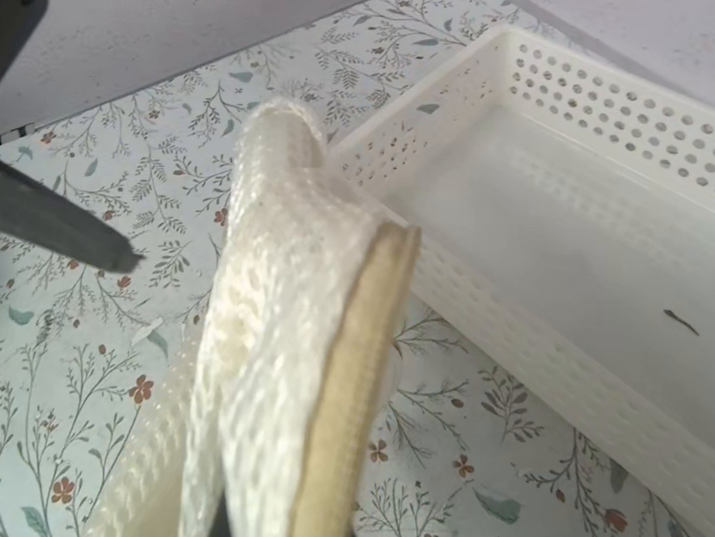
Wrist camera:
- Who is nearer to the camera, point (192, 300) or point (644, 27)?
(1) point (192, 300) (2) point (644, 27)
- 1
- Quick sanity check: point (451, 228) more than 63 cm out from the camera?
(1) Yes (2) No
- 2
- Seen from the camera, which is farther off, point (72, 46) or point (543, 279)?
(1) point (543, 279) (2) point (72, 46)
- 2
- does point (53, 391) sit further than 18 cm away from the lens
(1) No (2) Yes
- 2
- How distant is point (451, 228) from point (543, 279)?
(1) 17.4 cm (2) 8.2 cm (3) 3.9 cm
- 2
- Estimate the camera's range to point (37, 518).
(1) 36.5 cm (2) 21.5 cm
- 1
